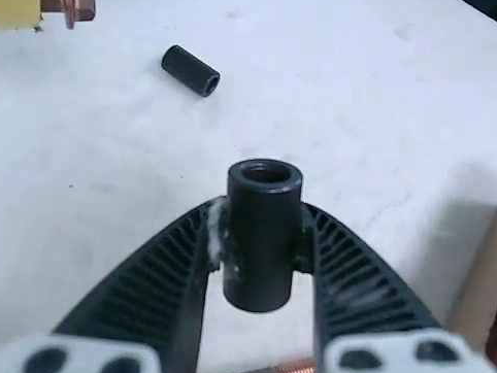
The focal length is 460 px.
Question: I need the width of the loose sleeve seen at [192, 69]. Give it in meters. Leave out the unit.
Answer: 0.018

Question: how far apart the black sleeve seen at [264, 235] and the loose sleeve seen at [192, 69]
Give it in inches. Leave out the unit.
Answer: 7.2

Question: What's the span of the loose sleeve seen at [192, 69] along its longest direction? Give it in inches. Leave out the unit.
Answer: 1.5

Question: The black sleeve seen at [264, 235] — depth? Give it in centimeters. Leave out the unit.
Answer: 12.0

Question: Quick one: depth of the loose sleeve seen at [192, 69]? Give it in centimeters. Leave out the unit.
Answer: 28.4

